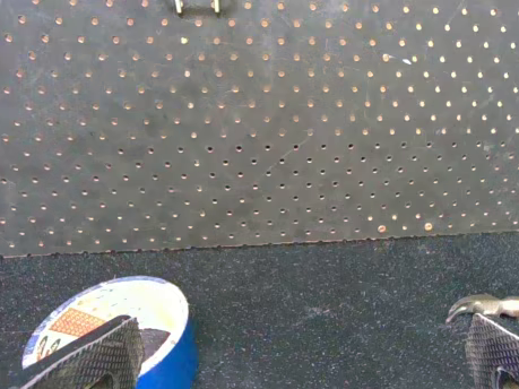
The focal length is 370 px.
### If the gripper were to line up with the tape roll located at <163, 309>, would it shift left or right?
My answer: left.

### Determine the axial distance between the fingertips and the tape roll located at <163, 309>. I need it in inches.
The tape roll located at <163, 309>: 5.0 in.

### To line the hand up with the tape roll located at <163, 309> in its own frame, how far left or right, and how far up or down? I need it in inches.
The gripper should go 4.2 in left and 4.8 in down.

